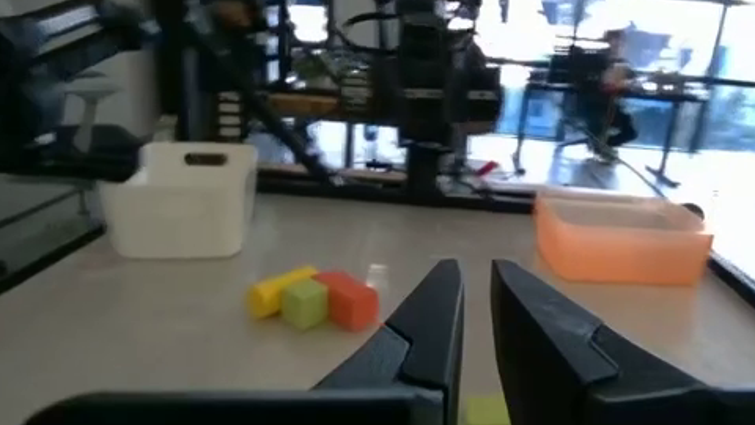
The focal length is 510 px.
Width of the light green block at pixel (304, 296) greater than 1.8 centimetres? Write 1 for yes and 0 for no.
1
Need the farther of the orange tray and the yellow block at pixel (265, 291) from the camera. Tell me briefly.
The orange tray.
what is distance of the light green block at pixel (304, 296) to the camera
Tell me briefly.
Looks like 42.1 centimetres.
